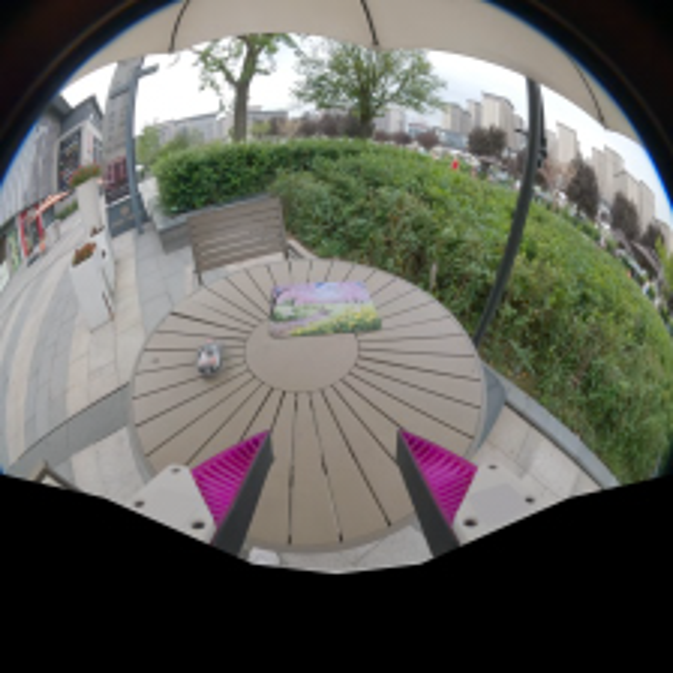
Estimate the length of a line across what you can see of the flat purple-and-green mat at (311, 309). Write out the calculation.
Physical size ≈ 26.2 cm
Opposite edges: (271, 309), (374, 309)
Apparent size = 374 - 271 = 103 px
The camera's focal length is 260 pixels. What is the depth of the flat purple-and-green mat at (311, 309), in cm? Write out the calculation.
Distance from the camera = focal length × physical size / apparent size = 260 × 26.2 / 103 = 66.1 cm
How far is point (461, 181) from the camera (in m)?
2.415
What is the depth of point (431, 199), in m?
2.094
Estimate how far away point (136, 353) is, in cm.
153.2
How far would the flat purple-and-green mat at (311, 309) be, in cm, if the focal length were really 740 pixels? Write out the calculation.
Distance from the camera = focal length × physical size / apparent size = 740 × 26.2 / 103 = 188.2 cm
